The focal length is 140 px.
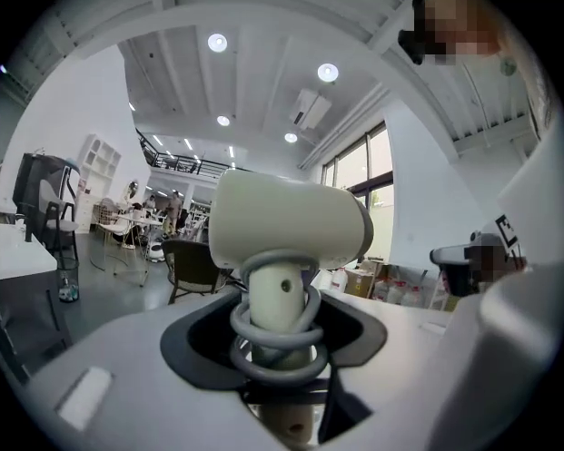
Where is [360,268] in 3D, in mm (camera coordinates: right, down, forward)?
(1509, 822, 2395)

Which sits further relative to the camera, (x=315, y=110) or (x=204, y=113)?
(x=204, y=113)

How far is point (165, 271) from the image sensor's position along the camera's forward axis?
4.959ft

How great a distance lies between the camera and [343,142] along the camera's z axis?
14.794ft

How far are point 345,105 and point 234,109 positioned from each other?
4.534 metres

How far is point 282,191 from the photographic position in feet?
0.265

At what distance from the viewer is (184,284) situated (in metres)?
0.684

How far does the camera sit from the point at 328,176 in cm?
562.6

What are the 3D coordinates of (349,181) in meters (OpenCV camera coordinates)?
(2.288, -1.506, 4.290)

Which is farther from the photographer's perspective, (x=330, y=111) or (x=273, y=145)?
(x=273, y=145)

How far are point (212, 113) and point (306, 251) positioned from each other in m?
7.908

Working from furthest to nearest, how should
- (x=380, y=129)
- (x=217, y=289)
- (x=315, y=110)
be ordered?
(x=315, y=110), (x=380, y=129), (x=217, y=289)

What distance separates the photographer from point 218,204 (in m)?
0.070

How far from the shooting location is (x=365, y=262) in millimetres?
2325

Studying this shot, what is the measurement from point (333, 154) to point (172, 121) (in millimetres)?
7609

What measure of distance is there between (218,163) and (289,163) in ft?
11.570

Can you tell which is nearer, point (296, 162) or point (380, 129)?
point (380, 129)

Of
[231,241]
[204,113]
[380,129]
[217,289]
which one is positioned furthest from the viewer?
[204,113]

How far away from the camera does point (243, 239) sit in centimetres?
7.2

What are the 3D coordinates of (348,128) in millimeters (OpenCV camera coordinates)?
(2323, -3350, 3908)

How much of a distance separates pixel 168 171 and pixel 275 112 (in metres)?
5.134

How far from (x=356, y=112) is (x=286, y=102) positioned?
2.611 metres

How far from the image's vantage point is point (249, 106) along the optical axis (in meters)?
4.585
